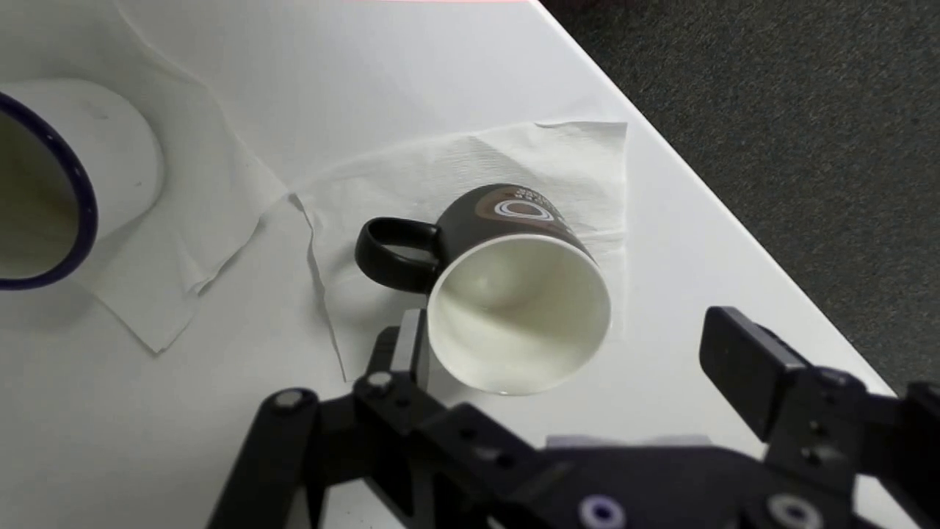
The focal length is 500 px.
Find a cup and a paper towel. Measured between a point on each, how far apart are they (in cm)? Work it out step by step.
Cup: at (510, 281), depth ≈ 32.6 cm
Paper towel: at (559, 159), depth ≈ 29.7 cm
Offset across the image ≈ 7.8 cm
Depth offset = 32.6 − 29.7 = 2.9 cm
Straight-line distance = √(offset across the image² + depth offset²) = √(7.8² + 2.9²) = 8.3 cm
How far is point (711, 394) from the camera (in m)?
0.378
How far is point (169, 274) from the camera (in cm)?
31.0
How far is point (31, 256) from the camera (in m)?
0.239
